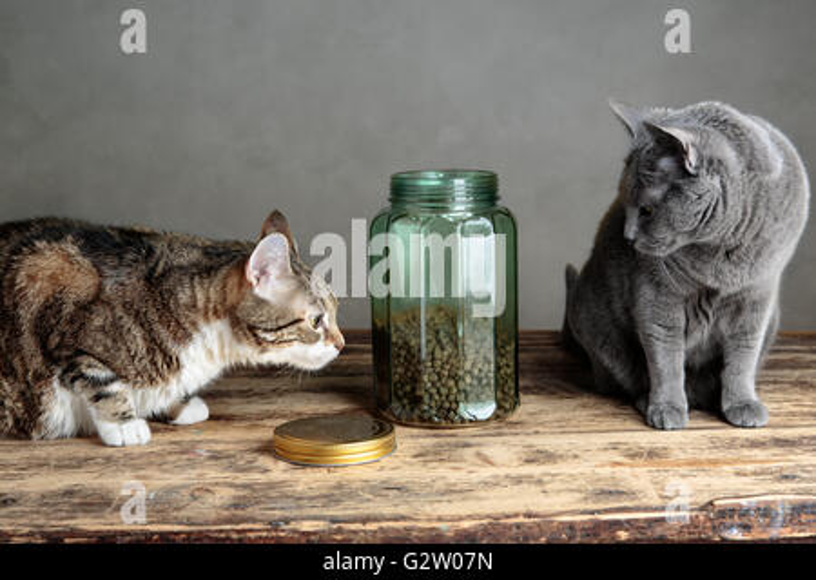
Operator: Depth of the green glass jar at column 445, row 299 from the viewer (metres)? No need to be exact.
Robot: 1.34 metres
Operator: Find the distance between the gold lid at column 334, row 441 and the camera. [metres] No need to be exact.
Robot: 1.25 metres
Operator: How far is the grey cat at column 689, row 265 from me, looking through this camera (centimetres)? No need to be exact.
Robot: 131 centimetres
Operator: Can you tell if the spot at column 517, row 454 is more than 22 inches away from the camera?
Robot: yes
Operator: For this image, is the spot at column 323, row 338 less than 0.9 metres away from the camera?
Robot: no
